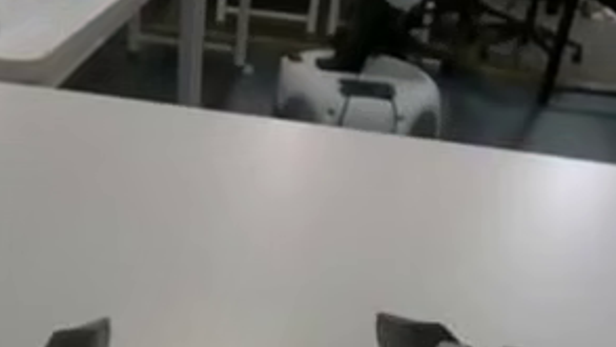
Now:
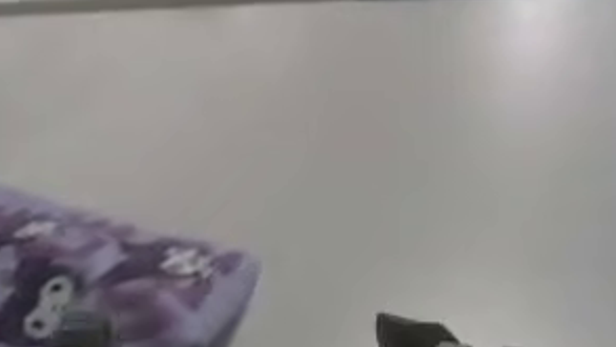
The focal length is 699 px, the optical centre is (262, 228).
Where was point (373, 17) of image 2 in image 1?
[45, 106]
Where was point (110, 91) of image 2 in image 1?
out of view
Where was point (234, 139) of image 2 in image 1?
out of view
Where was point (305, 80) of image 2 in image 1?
out of view
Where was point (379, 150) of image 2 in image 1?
out of view
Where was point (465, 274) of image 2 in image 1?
out of view
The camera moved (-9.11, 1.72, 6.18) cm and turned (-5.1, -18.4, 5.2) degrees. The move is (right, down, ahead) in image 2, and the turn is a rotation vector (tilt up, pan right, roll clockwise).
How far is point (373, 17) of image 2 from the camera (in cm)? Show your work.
In image 1: (45, 106)
Lens distortion: small
Without the rotation = (45, 106) rotated by (5.1, 18.4, -5.2) degrees = (262, 57)
Disparity in x = 262 - 373 = -111 px
Pixels from centre = 262 - 262 = 0 px
Depth = (focal length × move right - pixels from centre × move ahead) / disparity = (699 × (-9.11) - 0 × 6.18) / (-111) = (-6367.89 - 0) / (-111) = -6367.89 / (-111) = 57.4 cm
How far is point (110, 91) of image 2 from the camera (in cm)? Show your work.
In image 1: out of view, so can't triangulate
Depth by eye ≈ 53.7 cm
